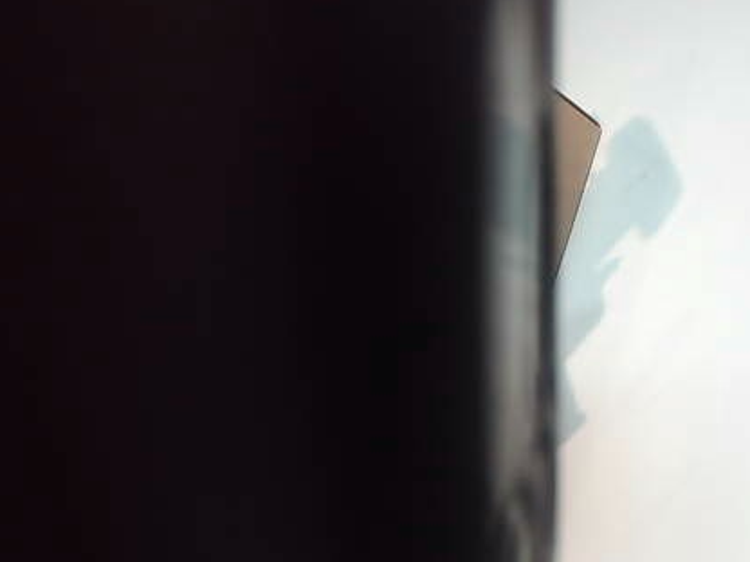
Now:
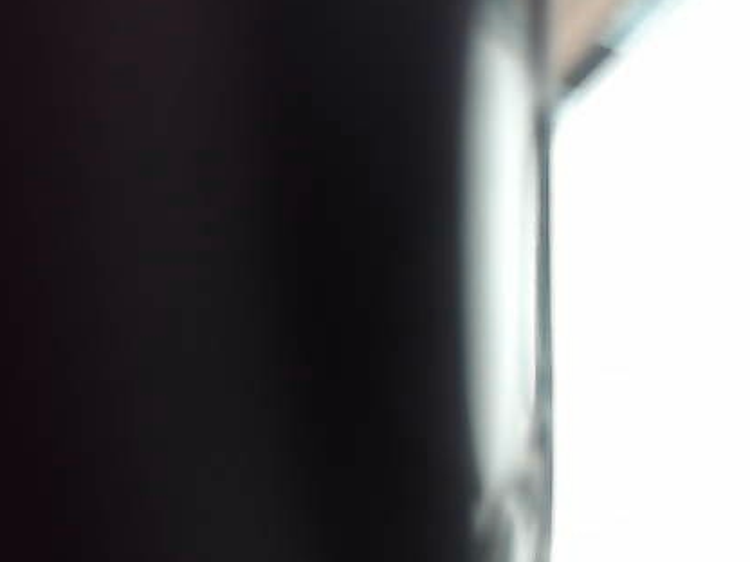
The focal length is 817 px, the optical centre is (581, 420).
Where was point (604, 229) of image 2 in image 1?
out of view
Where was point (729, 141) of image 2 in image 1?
out of view
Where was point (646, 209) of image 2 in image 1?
out of view
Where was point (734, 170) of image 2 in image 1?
out of view
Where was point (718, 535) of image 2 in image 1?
out of view
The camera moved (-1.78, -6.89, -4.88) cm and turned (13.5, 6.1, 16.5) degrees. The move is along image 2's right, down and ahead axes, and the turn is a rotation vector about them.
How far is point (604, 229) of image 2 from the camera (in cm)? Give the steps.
Match in image 1: out of view, so can't triangulate
Estimated depth ≈ 49.3 cm
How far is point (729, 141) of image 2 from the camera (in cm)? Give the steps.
Match in image 1: out of view, so can't triangulate
Estimated depth ≈ 42.5 cm
